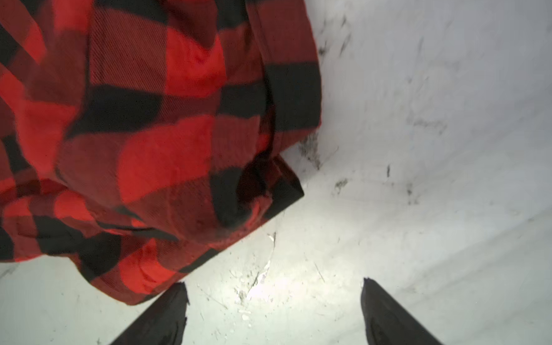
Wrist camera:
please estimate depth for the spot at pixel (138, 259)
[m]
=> 0.167
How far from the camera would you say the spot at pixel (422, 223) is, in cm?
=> 13.9
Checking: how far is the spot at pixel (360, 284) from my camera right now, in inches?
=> 6.0
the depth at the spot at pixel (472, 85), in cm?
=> 12.7
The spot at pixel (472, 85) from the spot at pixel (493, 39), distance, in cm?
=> 2.5
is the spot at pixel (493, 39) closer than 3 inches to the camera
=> No.
